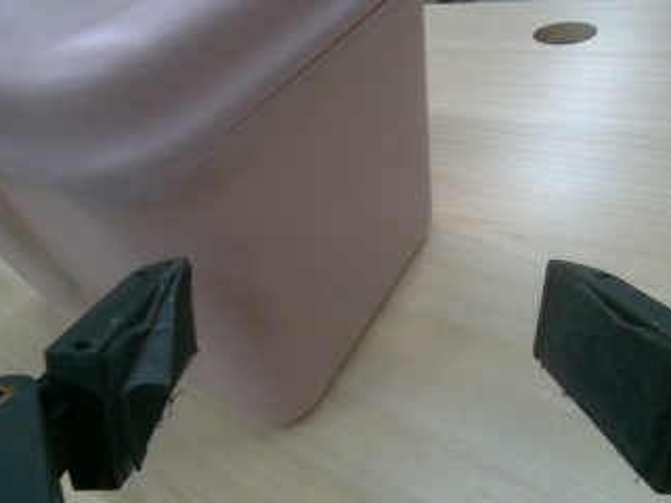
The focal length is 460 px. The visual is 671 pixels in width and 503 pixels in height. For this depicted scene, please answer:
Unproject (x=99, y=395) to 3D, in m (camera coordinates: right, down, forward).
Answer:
(-0.033, 0.020, 0.063)

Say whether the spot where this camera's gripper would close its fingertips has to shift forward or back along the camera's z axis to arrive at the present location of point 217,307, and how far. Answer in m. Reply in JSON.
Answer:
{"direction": "forward", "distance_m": 0.024}

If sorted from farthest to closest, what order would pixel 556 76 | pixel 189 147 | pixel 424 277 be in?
1. pixel 556 76
2. pixel 424 277
3. pixel 189 147

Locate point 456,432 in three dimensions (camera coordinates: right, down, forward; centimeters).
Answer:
(4.5, 6.8, 17.2)

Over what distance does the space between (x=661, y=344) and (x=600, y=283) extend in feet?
0.059

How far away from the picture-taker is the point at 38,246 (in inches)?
6.67

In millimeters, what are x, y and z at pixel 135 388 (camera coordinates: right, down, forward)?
(-31, 21, 69)

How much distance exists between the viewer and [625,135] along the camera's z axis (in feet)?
0.913

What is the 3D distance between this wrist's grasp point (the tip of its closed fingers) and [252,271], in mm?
37

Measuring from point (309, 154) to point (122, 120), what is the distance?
61mm

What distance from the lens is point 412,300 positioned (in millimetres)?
220

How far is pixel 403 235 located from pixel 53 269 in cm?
15.5

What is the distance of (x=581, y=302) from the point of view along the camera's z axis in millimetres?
84

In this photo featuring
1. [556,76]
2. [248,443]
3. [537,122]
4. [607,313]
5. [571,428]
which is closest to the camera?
[607,313]

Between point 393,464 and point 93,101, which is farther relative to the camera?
point 393,464

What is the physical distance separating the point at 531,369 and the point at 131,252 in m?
0.157

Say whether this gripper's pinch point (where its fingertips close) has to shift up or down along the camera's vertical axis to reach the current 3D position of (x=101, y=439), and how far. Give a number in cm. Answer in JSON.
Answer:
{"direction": "down", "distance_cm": 2.0}

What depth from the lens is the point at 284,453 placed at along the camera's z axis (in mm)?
179

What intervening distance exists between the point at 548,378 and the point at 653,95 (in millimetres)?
231

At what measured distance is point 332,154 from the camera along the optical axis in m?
0.151

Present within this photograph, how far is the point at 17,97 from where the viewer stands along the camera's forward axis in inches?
3.55

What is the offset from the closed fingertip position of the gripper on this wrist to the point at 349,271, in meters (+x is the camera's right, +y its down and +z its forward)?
(0.000, 0.001, 0.069)

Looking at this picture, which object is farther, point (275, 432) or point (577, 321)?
point (275, 432)

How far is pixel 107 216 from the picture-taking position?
10.6 centimetres

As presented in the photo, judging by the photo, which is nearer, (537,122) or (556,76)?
(537,122)

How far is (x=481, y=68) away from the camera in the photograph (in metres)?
0.379

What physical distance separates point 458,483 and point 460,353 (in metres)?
0.053
